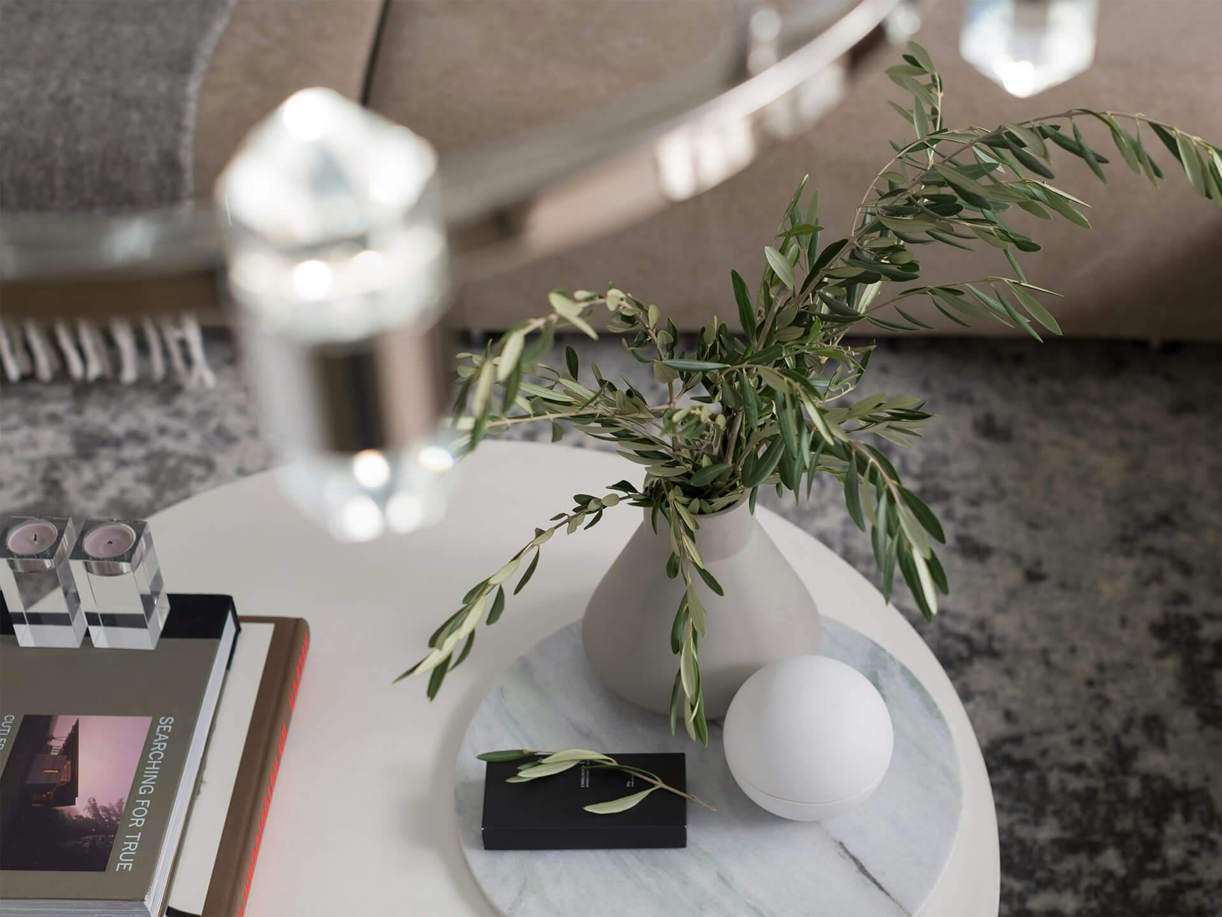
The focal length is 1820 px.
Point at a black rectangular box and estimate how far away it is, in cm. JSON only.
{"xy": [575, 791], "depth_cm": 110.3}
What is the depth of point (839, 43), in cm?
57.7
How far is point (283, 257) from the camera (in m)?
0.547
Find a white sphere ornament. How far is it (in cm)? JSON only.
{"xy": [808, 737], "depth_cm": 103.9}
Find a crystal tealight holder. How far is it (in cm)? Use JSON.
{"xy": [120, 583], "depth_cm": 116.1}
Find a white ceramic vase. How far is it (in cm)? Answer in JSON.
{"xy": [733, 618], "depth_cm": 110.7}
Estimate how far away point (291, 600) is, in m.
1.286
